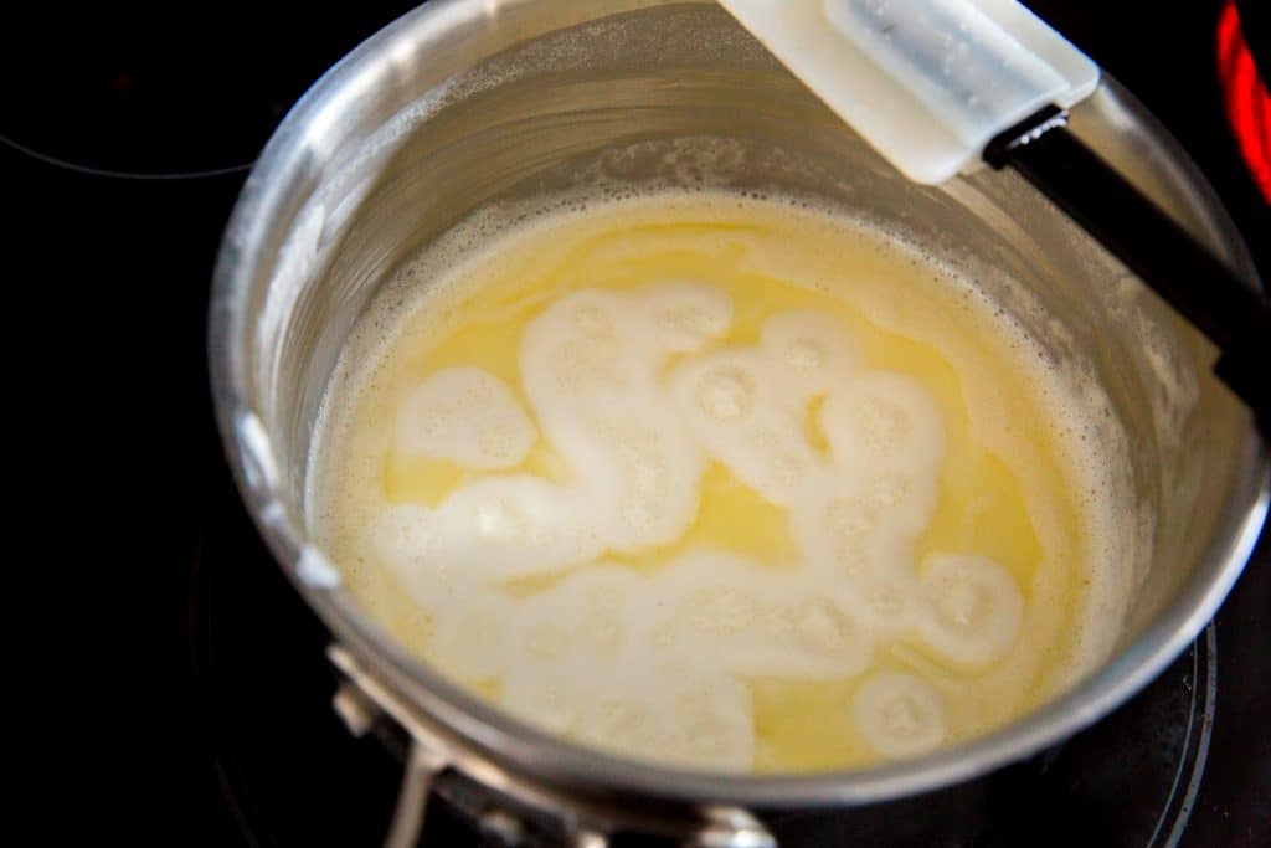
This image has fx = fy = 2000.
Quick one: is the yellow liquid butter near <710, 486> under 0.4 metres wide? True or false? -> true
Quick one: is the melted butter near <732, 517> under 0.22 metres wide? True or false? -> true
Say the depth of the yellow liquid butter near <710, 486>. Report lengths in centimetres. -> approximately 40.5 centimetres
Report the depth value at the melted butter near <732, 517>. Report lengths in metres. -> approximately 0.402 metres
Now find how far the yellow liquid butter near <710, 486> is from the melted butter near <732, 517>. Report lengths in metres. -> approximately 0.008 metres
